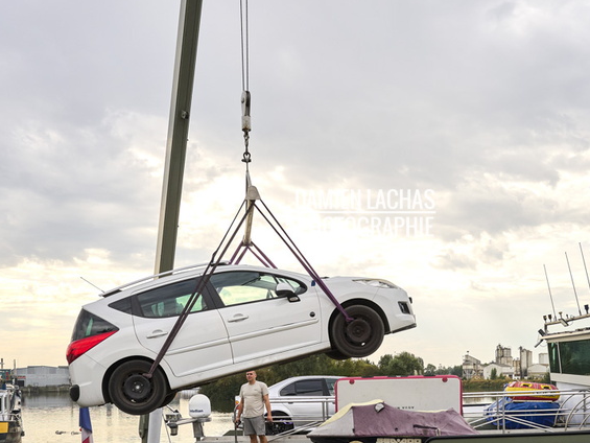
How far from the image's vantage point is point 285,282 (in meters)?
9.34

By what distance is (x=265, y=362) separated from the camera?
896cm

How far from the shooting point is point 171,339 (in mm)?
8967

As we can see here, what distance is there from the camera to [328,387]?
2041 cm

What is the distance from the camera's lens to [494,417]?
13.9 meters

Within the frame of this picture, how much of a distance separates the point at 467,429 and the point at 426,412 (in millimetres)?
756

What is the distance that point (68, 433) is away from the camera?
5697 cm

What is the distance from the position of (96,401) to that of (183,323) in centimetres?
125

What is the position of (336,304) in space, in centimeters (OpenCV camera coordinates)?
(49, 96, 918)

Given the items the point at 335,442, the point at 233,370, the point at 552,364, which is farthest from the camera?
the point at 552,364

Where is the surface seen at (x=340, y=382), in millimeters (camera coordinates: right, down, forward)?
(852, 2969, 14625)

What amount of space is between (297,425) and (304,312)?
1029 cm

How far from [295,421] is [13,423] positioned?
69.5 feet

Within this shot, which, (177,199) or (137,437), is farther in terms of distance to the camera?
(137,437)

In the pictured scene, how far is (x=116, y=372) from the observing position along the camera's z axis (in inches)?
356

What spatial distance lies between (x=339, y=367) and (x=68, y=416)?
32184 mm

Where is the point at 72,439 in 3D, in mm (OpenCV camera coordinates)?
(-14177, 13981, 52656)

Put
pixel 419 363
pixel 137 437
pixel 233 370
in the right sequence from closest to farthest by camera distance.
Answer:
pixel 233 370 < pixel 137 437 < pixel 419 363

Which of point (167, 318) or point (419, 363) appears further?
point (419, 363)

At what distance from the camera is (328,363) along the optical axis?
5499 centimetres

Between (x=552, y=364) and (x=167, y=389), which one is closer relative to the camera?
(x=167, y=389)

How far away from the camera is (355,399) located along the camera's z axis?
1457 cm

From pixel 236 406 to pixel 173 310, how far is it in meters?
4.55
